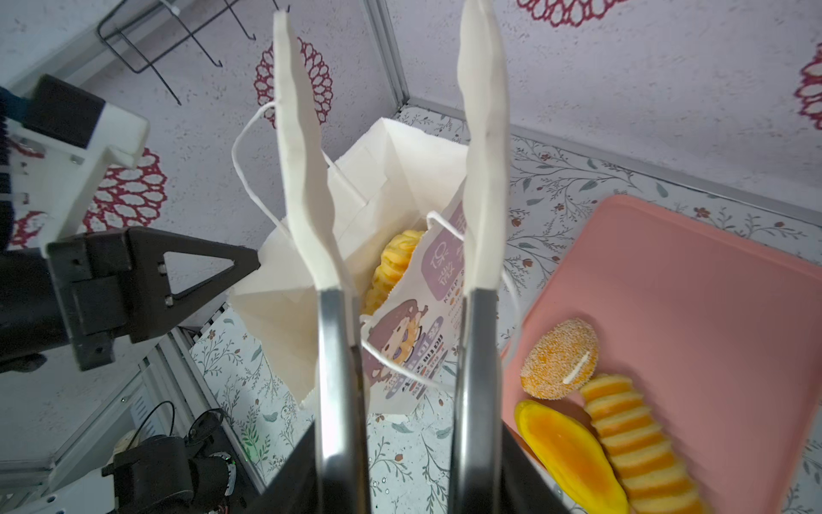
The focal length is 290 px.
(1) Say how far the tool tip is from the sugar-crusted oval bun near [563, 356].
A: 31.1 centimetres
B: 55.2 centimetres
Solution: A
